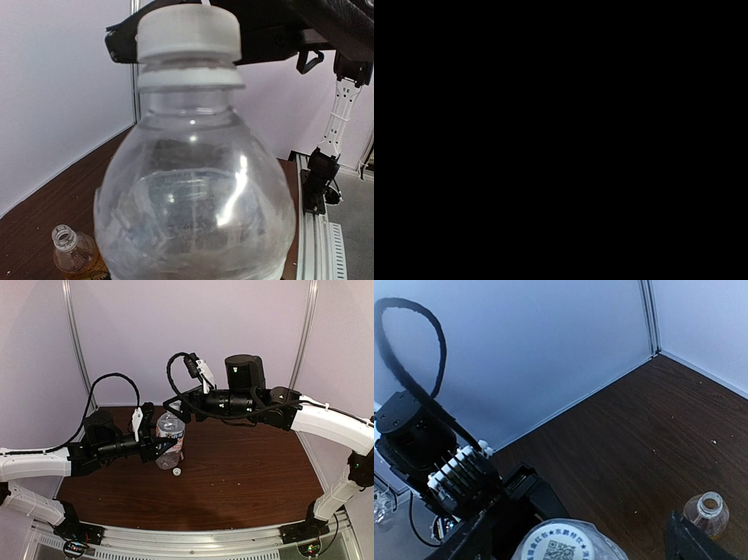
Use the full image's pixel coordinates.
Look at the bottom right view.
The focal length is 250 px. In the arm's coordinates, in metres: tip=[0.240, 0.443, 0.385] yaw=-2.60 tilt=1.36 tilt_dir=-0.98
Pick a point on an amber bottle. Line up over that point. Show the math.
Amber bottle: at (704, 513)
Where the gripper would land: (595, 554)
Gap right in the image ≈ 0.102 m
Gap up in the image ≈ 0.075 m
Image right, in the arm's axes = (cos(yaw), sin(yaw)) = (cos(-2.60), sin(-2.60)) = (-0.857, -0.516)
Image up, in the arm's axes = (-sin(yaw), cos(yaw)) = (0.516, -0.857)
Move = gap right × image right + gap up × image up = 0.102 × (-0.857, -0.516) + 0.075 × (0.516, -0.857) = (-0.049, -0.117) m
New position = tip + move = (0.240, 0.443) + (-0.049, -0.117) = (0.191, 0.326) m
Length of the move = √((-0.049)² + (-0.117)²) = 0.127 m
Lined up before moving (within 0.02 m)? 0.127 ≥ 0.02, so no
